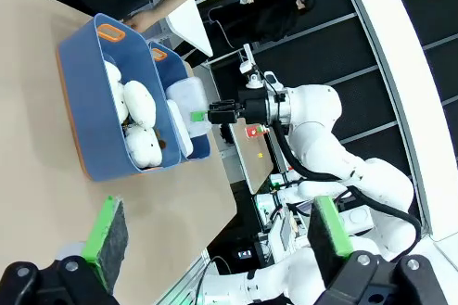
If the fluffy white plush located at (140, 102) and the blue rectangular plastic basket located at (100, 129) were each packed in a box cut exactly to size, which box would the blue rectangular plastic basket located at (100, 129) go into, the smaller box or the bigger box? Return JSON.
=> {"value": "the bigger box"}
Would a photo of the fluffy white plush taken from the same distance as one of the blue rectangular plastic basket located at (100, 129) show it larger? Return JSON.
=> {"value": "no"}
